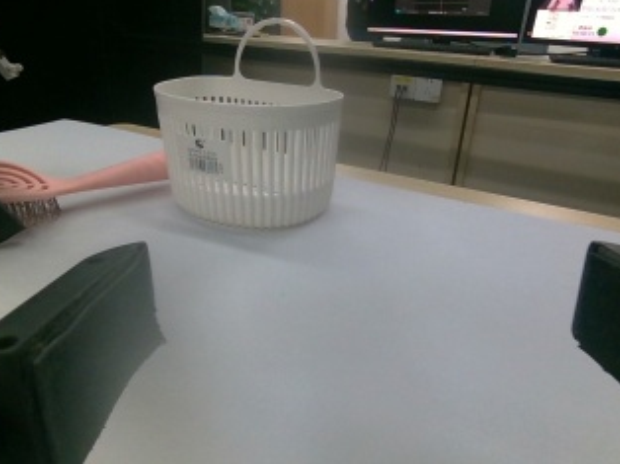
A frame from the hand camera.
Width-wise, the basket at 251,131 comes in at 14 cm.
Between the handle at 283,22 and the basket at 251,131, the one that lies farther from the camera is the handle.
